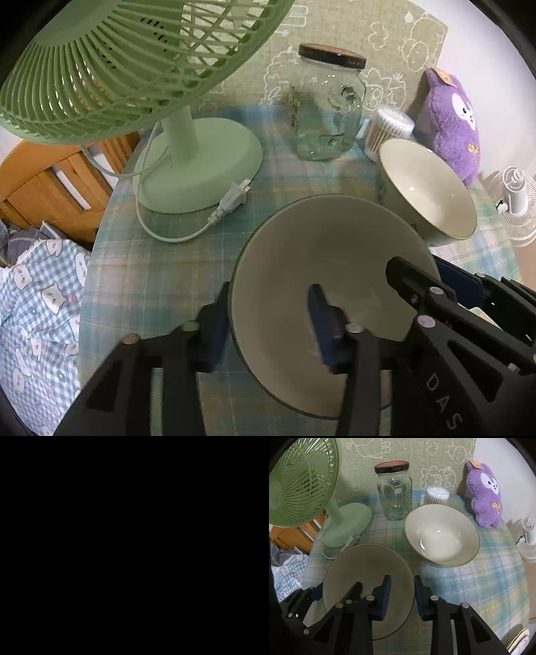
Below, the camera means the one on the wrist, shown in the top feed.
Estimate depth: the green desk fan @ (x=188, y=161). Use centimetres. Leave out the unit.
20.6
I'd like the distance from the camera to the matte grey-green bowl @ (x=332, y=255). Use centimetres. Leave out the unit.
13.7
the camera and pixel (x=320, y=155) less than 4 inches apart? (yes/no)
no
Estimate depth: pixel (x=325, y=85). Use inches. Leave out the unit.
6.1
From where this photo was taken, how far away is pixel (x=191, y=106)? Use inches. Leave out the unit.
10.9
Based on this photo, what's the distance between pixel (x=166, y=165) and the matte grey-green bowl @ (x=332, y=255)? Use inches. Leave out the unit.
7.8
